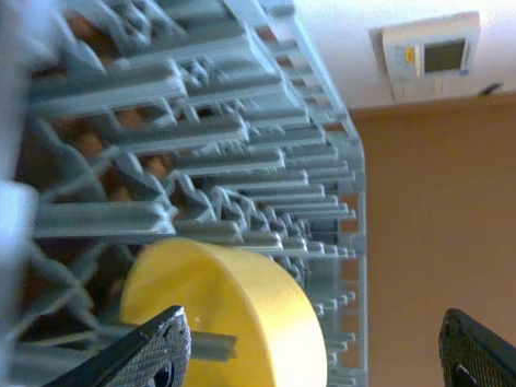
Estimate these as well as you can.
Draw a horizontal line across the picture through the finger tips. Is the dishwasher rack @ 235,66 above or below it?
above

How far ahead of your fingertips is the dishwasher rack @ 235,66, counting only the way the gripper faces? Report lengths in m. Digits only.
0.238

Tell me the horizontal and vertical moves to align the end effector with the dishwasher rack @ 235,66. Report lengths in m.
0.062 left; 0.047 up

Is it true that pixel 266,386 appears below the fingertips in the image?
yes

